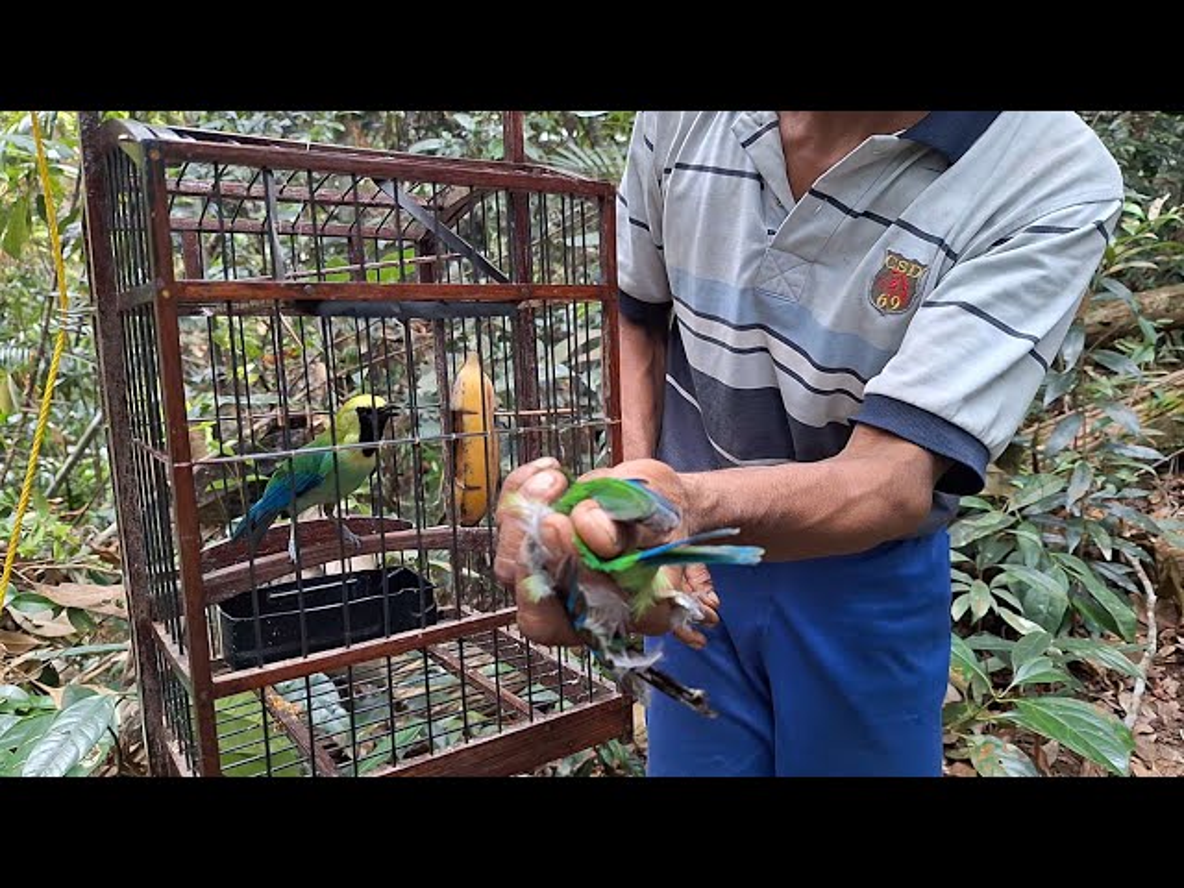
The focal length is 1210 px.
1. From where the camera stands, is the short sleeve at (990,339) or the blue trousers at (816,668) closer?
The short sleeve
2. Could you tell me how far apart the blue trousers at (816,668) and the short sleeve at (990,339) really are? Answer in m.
0.401 m
